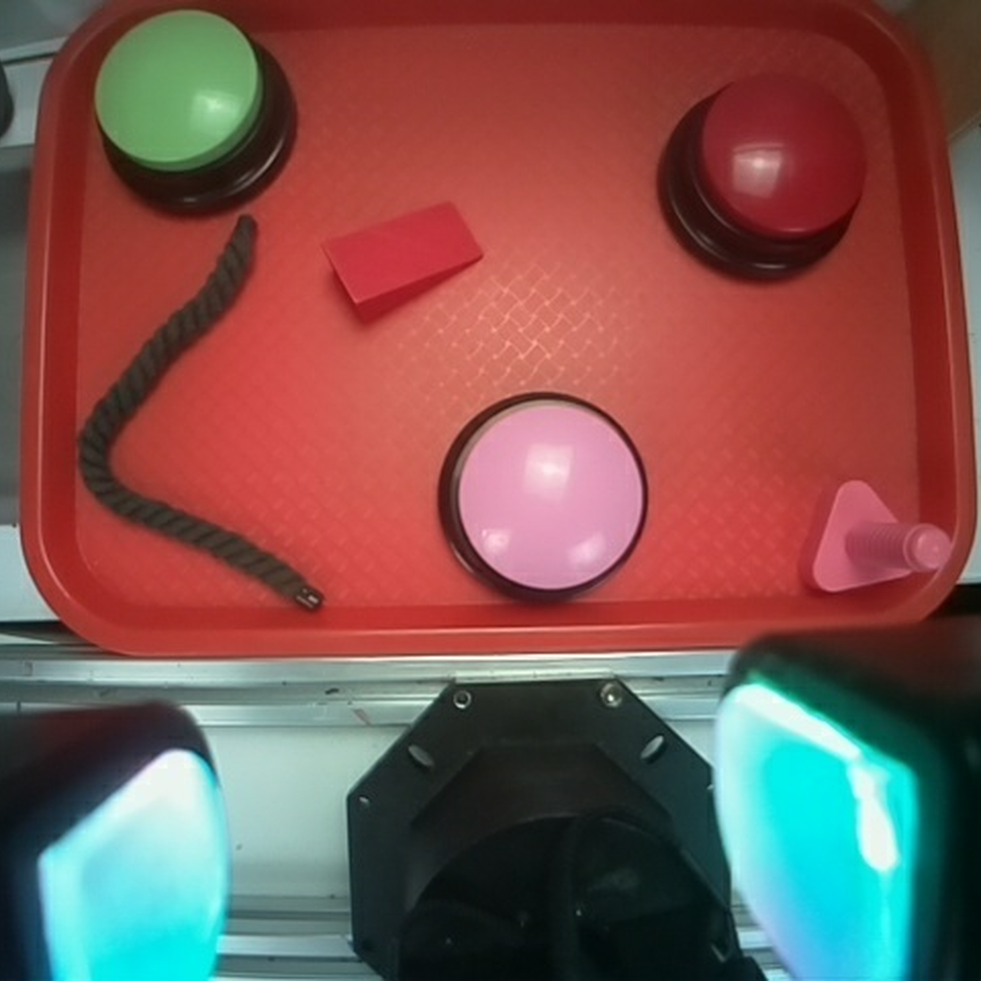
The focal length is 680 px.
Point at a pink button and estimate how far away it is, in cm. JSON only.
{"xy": [544, 495], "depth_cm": 25.6}
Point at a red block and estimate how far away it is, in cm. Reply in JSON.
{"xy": [403, 258], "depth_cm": 27.9}
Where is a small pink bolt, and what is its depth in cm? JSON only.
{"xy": [871, 542], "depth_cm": 26.9}
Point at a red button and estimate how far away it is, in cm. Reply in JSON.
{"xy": [785, 156], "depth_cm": 26.6}
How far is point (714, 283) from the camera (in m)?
0.295
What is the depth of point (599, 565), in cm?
25.8
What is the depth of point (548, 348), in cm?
29.2
